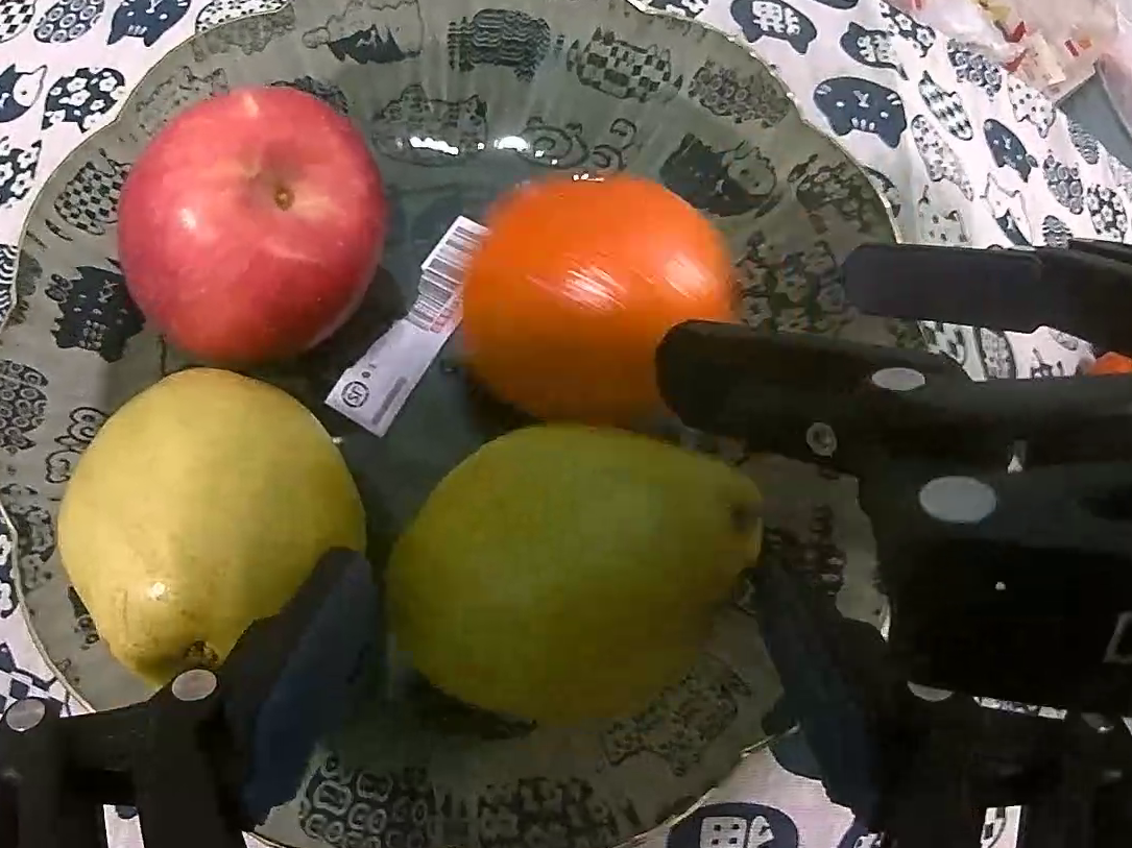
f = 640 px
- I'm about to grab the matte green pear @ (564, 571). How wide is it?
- Somewhere near 5.6 cm.
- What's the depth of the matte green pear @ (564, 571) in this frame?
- Estimated at 9.5 cm.
